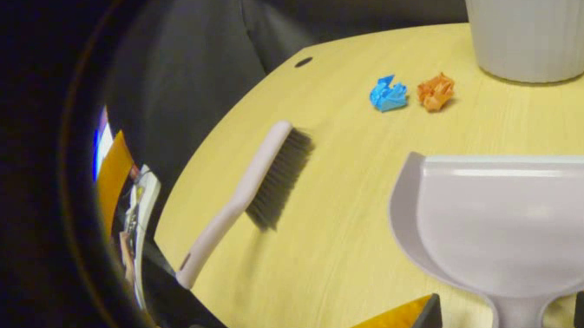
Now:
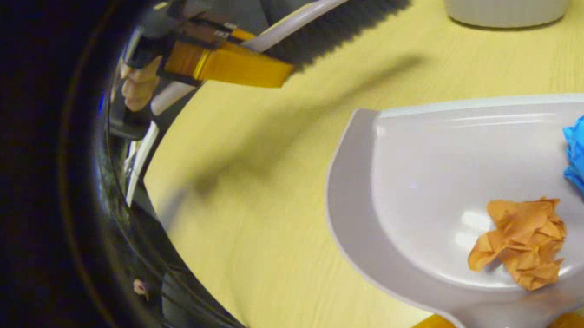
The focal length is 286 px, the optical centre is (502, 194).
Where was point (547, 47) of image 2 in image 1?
[580, 98]
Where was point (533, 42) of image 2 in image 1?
[566, 94]
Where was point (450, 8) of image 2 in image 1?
[482, 60]
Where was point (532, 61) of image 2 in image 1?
[573, 113]
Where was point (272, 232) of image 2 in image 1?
[356, 296]
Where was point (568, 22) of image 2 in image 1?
out of view
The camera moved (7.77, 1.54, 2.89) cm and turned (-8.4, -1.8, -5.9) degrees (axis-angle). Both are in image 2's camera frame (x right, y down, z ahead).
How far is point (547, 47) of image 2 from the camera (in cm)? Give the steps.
Match in image 1: (580, 98)
Lens distortion: too large to triangulate
Depth by eye ≈ 29.5 cm
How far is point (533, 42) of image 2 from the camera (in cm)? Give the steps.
Match in image 1: (566, 94)
Lens distortion: too large to triangulate
Depth by eye ≈ 29.9 cm
